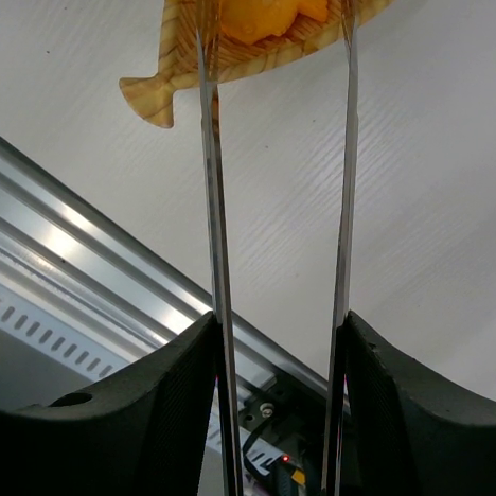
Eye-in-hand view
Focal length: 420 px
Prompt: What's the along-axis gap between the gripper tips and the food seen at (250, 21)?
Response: 0.145 meters more.

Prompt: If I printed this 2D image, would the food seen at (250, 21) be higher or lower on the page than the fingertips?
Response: In the 2D image, the food seen at (250, 21) appears higher than the fingertips.

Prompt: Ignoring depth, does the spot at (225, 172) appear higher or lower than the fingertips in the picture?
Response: In the picture, the spot at (225, 172) appears higher than the fingertips.

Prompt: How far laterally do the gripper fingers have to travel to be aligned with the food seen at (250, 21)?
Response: I'd say 0.015 meters left.

